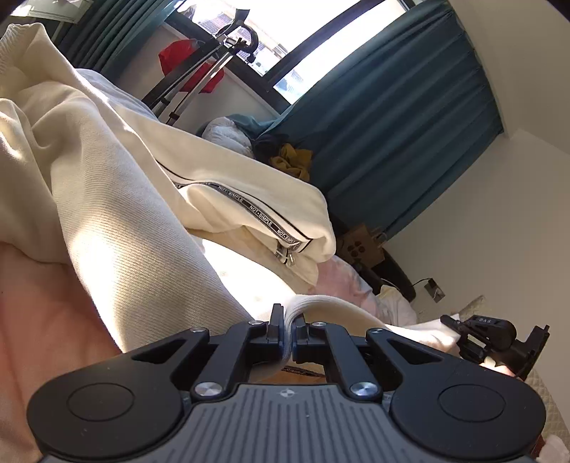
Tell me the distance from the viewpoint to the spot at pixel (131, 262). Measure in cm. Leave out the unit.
10.8

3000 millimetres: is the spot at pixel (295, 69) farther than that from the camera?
no

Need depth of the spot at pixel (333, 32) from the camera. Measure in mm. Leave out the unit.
1334

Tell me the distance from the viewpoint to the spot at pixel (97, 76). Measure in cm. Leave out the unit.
35.5

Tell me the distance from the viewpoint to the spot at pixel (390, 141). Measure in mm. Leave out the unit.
1682

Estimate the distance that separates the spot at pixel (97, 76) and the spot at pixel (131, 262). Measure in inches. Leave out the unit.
21.5

